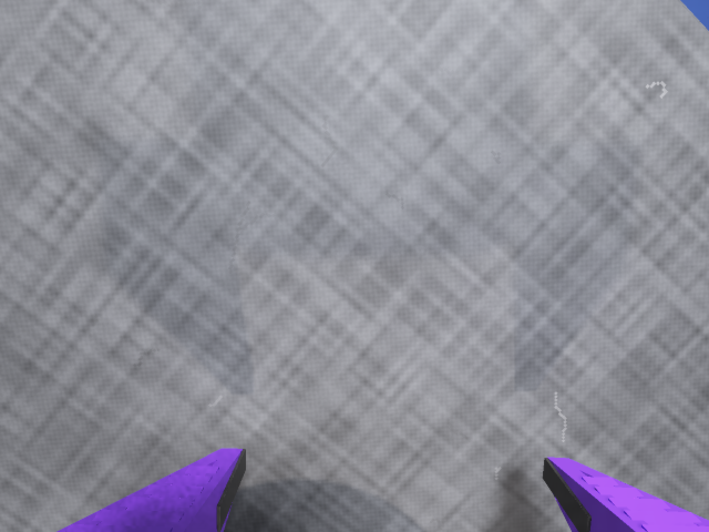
Q: Depth to the point at (433, 137), please. I need it in millimetres.
A: about 100 millimeters
Q: Depth to the point at (314, 529), please. I need it in millimetres.
A: about 115 millimeters
Q: Depth to the point at (620, 265), please. I need it in millimetres.
A: about 106 millimeters
Q: What's the sideways correction so the jaws line up with the point at (620, 265) (millimetres)?
A: right 55 millimeters
Q: left shift needed to align gripper with the point at (314, 529)? (yes/no)
A: yes
